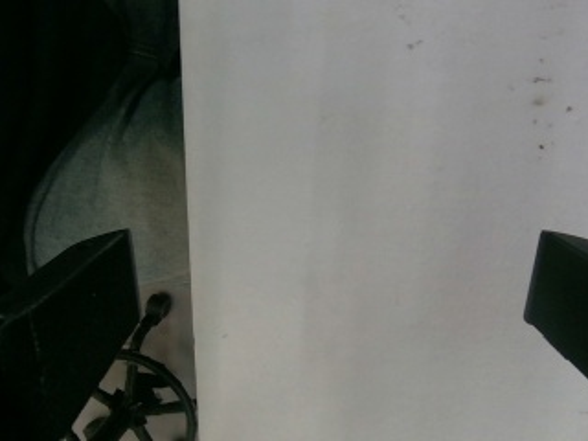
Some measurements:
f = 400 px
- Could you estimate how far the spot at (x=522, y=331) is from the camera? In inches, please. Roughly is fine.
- 8 inches
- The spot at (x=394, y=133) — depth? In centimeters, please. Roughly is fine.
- 21 centimeters
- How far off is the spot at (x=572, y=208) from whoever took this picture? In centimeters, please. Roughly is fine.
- 20 centimeters
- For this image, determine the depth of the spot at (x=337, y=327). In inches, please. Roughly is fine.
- 9 inches
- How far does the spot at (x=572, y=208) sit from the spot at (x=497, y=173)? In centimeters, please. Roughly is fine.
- 4 centimeters
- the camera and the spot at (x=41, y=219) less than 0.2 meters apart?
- no
